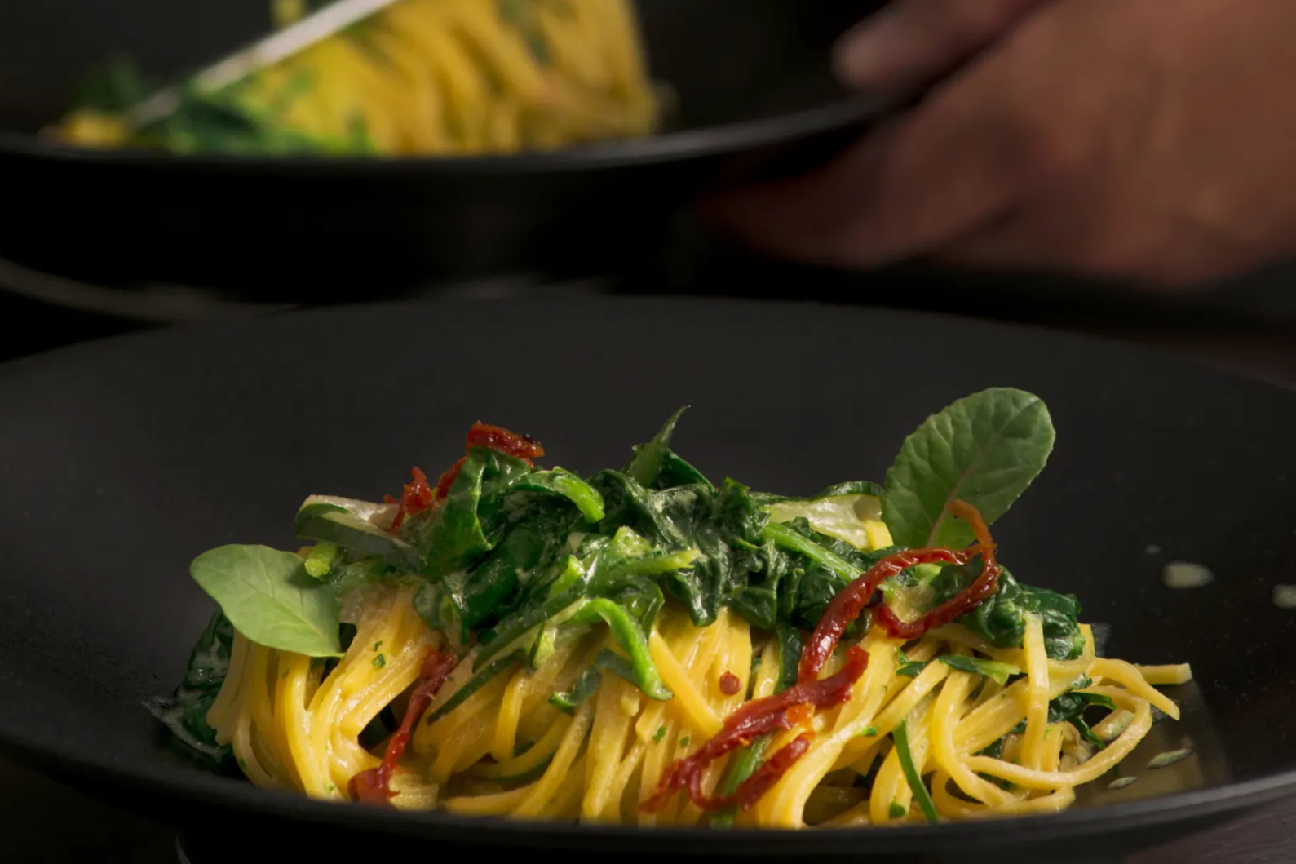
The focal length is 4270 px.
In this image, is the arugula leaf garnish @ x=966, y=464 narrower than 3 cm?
Yes.
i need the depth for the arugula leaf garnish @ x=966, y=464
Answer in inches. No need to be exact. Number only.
26
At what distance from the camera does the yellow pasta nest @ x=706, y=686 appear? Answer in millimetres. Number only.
659
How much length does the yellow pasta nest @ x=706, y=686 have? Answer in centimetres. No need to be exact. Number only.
15
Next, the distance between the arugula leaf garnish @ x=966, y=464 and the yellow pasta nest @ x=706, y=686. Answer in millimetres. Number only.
54
